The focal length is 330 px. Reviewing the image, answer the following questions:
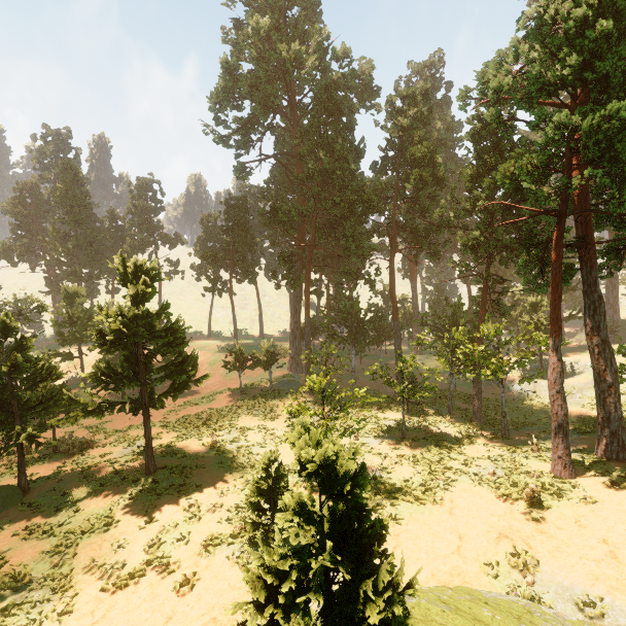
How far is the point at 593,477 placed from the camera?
550 inches

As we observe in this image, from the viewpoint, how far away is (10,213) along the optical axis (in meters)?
65.1

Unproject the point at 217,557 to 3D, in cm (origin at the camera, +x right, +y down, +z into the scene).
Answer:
(-339, 872, 1185)

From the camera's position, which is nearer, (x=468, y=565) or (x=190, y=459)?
(x=468, y=565)

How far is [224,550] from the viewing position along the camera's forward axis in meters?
12.2

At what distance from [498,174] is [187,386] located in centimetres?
1923

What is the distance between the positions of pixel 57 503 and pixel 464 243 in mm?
27869

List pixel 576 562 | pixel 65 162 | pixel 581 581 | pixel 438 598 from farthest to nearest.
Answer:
pixel 65 162 > pixel 576 562 > pixel 581 581 > pixel 438 598

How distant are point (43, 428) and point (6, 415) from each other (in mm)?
2985

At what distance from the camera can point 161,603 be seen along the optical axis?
10.2 metres

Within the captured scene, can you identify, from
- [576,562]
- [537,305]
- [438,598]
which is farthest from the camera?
[537,305]

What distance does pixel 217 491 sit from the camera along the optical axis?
625 inches

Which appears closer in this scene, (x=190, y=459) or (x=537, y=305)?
(x=190, y=459)

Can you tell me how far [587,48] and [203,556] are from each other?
74.8 feet

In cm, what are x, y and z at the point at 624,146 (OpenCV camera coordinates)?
(1119, -598, 1165)

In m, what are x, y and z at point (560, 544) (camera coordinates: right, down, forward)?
(8.27, 7.70, 10.90)

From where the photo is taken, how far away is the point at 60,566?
39.4 feet

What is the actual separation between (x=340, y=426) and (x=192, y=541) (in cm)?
1308

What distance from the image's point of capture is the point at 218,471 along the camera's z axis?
17461 mm

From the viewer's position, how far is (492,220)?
986 inches

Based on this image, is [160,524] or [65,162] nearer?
[160,524]

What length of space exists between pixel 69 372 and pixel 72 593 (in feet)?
161

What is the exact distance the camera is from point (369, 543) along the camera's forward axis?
5.64 meters
